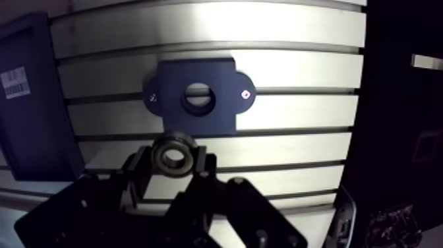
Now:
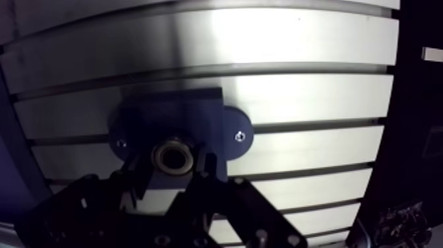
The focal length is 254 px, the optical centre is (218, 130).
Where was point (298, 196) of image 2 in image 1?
[291, 152]
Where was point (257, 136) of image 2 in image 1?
[258, 96]
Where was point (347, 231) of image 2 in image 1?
[334, 194]
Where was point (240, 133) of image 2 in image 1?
[245, 92]
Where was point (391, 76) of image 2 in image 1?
[362, 56]
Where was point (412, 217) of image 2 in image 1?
[402, 220]
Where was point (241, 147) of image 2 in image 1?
[246, 103]
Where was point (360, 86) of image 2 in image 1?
[337, 61]
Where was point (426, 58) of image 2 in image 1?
[415, 65]
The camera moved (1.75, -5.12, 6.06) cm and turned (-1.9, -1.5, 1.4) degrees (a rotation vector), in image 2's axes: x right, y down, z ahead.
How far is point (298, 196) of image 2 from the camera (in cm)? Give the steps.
Match in image 1: (291, 152)
Lens distortion: too large to triangulate
Depth ≈ 24.0 cm
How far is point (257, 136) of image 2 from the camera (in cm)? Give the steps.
Match in image 1: (258, 96)
Lens distortion: small
With the camera's turn undone = (258, 96) rotated by (1.9, 1.5, -1.4) degrees = (264, 86)
Shift in y = 86 - 136 = -50 px
Pixels from centre = 86 - 130 = -44 px
Depth = (focal length · move down - pixels from centre · move ahead) / shift = (254 · (-5.12) - (-44) · 6.06) / (-50) = (-1300.48 - (-266.64)) / (-50) = -1033.84 / (-50) = 20.7 cm
